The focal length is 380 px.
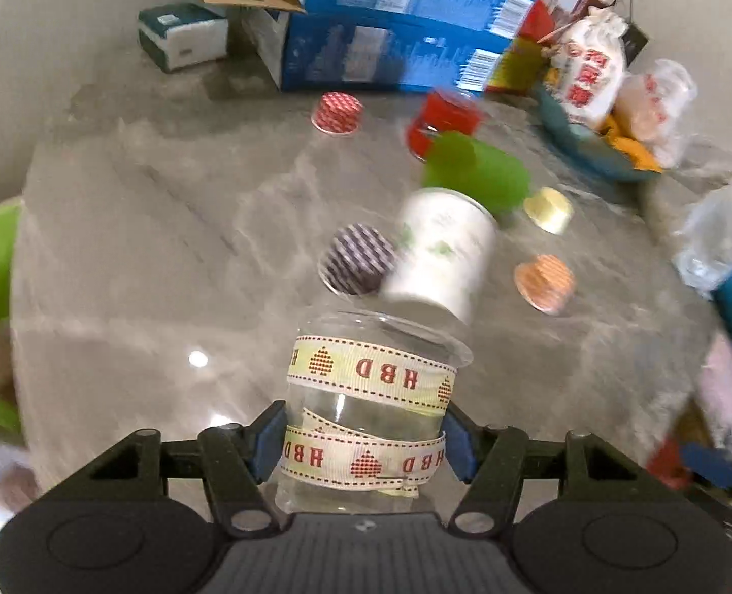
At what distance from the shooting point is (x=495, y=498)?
0.210 ft

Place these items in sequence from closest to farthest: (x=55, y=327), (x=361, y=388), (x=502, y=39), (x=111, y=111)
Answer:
(x=361, y=388) → (x=55, y=327) → (x=111, y=111) → (x=502, y=39)

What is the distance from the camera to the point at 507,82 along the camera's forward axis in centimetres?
53.7

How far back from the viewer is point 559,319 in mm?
307

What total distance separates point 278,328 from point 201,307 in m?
0.053

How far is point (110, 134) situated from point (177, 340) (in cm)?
25.2

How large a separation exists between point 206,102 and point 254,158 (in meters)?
0.120

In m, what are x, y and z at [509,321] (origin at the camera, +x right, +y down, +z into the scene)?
(0.115, 0.019, 0.289)

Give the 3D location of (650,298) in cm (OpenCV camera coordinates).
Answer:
(35.5, -0.5, 37.7)

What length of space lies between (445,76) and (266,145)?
28.6 cm

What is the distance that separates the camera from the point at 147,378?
196mm

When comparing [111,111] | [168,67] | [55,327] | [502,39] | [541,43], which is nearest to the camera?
[55,327]

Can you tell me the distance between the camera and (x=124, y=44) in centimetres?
40.2

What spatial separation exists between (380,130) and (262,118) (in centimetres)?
12.7

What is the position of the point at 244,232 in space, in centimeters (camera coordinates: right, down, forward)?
(-8.9, -4.8, 26.8)

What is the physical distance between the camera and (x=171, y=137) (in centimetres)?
30.6

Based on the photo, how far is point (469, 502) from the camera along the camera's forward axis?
6.4 cm

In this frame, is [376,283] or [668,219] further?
[668,219]

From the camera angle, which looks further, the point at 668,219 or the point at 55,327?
the point at 668,219

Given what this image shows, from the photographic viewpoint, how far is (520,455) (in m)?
0.082

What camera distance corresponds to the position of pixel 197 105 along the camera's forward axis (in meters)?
0.340

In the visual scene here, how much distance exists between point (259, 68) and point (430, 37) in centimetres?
21.7

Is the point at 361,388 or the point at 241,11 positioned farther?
the point at 241,11
